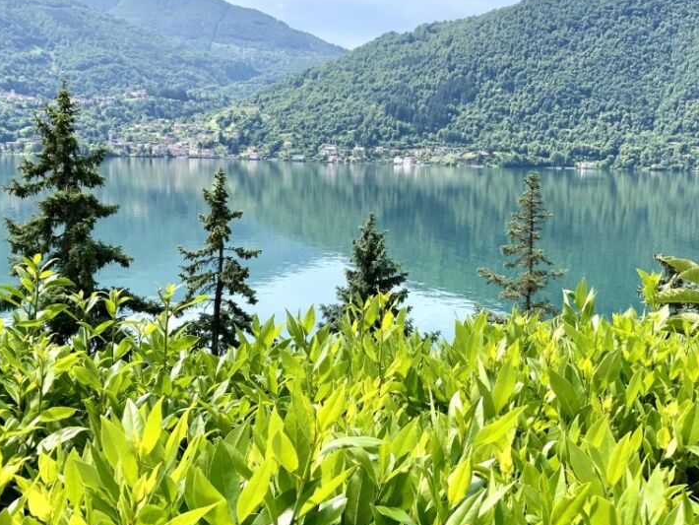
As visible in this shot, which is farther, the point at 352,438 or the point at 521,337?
the point at 521,337

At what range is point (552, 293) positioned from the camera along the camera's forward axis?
59.8 meters

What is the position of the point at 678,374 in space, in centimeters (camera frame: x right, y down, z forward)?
(109, 37, 247)

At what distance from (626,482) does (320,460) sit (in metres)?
0.61

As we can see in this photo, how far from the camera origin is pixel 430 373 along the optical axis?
2420 millimetres

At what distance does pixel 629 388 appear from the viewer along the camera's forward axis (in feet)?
6.97

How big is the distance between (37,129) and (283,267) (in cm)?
5224

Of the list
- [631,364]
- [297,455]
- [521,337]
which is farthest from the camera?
[521,337]

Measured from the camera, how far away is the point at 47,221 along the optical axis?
2375 centimetres

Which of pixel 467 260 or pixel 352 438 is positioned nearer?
pixel 352 438

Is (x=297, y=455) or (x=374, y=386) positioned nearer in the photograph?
(x=297, y=455)

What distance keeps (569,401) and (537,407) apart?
0.09 meters

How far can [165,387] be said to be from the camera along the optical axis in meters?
2.34

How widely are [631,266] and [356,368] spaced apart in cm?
7336

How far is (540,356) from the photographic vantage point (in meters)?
2.58

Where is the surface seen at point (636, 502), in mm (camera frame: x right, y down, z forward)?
(477, 399, 1227)

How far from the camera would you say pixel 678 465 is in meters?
1.92

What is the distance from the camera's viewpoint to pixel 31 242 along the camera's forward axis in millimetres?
24030

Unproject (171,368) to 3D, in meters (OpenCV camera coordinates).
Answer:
(-0.61, 0.37, 2.68)

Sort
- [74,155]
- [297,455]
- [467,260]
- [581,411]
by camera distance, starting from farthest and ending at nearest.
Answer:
[467,260] > [74,155] > [581,411] > [297,455]

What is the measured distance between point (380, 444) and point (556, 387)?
0.90m

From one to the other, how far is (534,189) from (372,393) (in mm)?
33802

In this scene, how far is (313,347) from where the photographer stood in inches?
105
